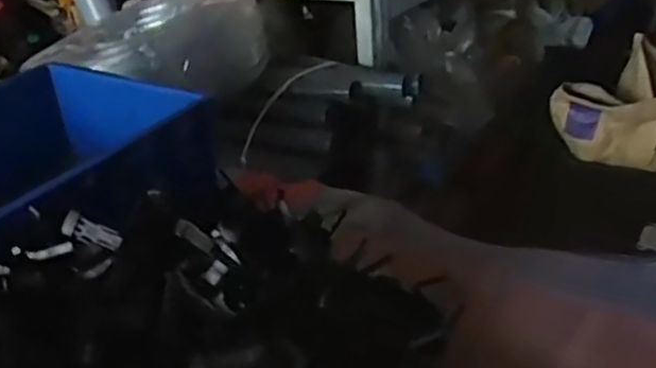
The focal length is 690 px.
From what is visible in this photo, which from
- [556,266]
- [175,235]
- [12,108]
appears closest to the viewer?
[175,235]

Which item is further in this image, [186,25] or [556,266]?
[186,25]

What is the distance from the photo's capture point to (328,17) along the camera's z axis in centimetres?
145.0

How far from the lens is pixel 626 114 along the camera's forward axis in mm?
1089

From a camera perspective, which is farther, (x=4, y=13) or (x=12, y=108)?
(x=4, y=13)

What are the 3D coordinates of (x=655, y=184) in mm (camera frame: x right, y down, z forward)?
(558, 0, 1177)

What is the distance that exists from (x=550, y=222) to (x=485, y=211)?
11.5 cm

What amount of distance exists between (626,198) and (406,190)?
1.249 ft

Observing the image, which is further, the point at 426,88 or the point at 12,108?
the point at 426,88

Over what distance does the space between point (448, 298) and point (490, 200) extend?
676 millimetres

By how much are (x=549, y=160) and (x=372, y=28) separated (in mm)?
394

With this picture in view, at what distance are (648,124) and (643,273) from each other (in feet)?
1.804

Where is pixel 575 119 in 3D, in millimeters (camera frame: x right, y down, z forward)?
(410, -107, 1143)

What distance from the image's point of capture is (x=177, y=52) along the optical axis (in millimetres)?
1016

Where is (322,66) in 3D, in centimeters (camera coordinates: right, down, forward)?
(-0.9, -18.4, 108.2)

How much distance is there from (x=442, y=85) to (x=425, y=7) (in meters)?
0.148

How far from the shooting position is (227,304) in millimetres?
444

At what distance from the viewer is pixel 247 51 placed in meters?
1.039

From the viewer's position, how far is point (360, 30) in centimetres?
119.0

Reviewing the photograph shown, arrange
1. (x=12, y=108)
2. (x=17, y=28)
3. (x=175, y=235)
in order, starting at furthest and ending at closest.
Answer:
(x=17, y=28)
(x=12, y=108)
(x=175, y=235)

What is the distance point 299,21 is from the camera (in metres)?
1.532

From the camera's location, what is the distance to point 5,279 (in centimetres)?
47.0

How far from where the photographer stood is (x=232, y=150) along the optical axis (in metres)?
0.906
